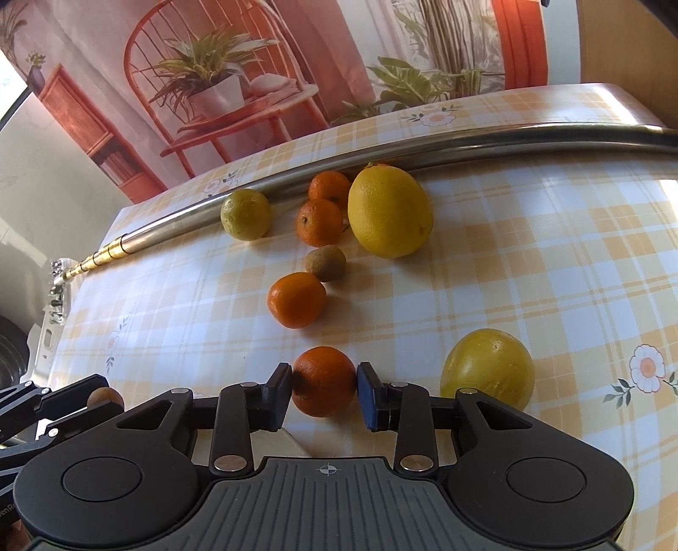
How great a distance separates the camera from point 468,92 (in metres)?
0.49

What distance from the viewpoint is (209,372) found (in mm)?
231

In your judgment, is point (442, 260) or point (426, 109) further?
point (426, 109)

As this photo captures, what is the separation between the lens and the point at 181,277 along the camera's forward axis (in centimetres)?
30.7

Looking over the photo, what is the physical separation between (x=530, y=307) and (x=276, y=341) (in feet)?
0.56

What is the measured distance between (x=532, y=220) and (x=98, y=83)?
0.93 m

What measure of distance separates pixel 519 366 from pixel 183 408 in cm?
12.8

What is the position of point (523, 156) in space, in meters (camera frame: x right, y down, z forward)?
(0.171, -0.121, 0.216)

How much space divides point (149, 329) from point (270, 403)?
0.25 m

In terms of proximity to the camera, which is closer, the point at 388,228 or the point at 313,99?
the point at 388,228

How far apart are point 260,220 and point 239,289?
2.45 inches

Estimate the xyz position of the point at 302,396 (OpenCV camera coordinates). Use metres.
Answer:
(-0.011, 0.046, 0.141)

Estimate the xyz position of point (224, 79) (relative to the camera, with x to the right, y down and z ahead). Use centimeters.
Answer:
(-22.0, -47.4, 54.6)

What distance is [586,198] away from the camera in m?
0.17

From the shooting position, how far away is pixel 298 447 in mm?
146

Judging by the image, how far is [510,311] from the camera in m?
0.17

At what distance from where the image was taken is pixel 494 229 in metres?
0.20

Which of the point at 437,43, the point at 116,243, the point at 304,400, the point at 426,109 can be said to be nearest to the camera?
the point at 304,400

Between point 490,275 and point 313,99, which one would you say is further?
point 313,99

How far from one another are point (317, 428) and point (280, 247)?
156 millimetres

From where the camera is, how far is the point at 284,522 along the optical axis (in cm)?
4.3

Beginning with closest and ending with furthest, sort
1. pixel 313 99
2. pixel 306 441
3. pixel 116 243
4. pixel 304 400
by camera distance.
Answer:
pixel 304 400 → pixel 306 441 → pixel 116 243 → pixel 313 99

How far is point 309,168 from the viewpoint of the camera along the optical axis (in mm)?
268
